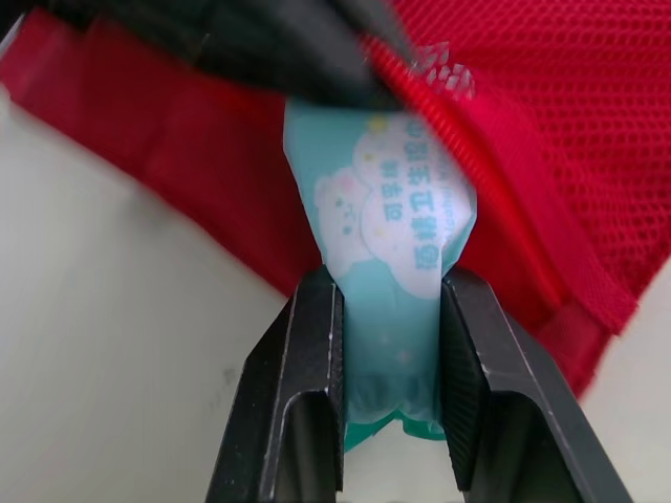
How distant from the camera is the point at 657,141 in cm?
10.7

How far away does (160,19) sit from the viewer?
0.230 ft

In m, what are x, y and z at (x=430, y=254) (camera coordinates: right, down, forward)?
(0.016, 0.000, 0.069)

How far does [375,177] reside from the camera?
0.240ft

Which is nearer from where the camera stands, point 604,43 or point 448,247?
point 448,247

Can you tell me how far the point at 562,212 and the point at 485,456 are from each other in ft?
0.211

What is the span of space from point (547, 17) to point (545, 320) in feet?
0.245

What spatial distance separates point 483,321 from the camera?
6.4 cm

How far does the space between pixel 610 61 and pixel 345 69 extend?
79mm

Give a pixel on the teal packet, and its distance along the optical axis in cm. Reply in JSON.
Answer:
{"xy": [405, 200], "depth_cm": 7.2}

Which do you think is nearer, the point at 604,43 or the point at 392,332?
the point at 392,332

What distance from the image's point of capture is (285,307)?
68 millimetres

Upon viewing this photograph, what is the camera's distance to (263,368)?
61 millimetres

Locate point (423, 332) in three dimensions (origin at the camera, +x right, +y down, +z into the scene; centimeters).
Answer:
(1.5, 1.4, 7.0)

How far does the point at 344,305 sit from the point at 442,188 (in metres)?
0.027

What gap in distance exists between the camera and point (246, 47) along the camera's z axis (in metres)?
0.068

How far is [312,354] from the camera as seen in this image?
0.061 m

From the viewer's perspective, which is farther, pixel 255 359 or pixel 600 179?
pixel 600 179
